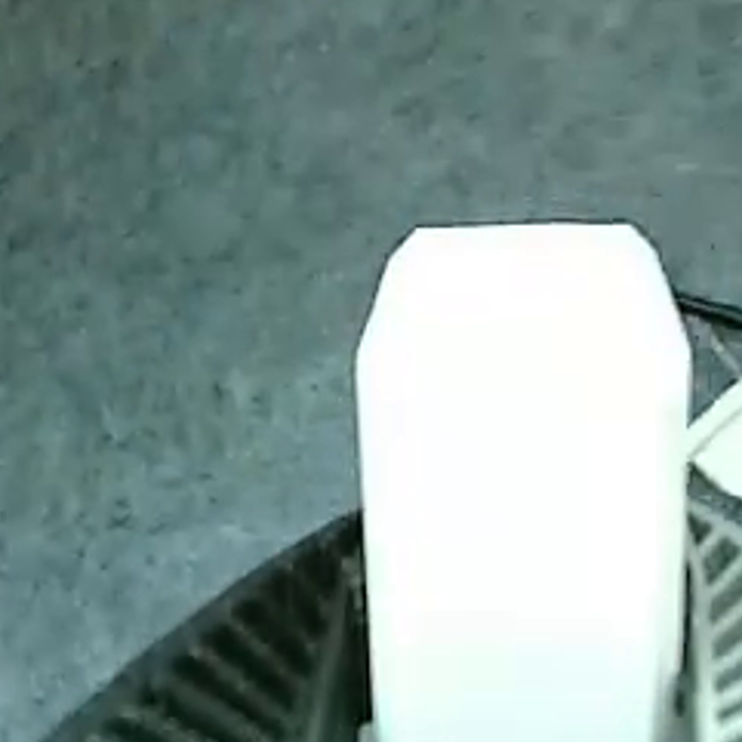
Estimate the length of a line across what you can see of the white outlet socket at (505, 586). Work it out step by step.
True size: about 2.5 cm
Edge pixels: (367, 586), (681, 586)
Size in pixels = 681 - 367 = 314 px
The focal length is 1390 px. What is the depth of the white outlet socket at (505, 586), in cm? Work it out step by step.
Depth = focal length * true size / size in pixels = 1390 * 2.5 / 314 = 11.1 cm
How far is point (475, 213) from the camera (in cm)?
26.1
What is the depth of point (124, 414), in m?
0.286
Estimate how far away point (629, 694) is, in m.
0.112
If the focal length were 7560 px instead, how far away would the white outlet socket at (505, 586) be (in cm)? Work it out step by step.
Depth = focal length * true size / size in pixels = 7560 * 2.5 / 314 = 60.2 cm
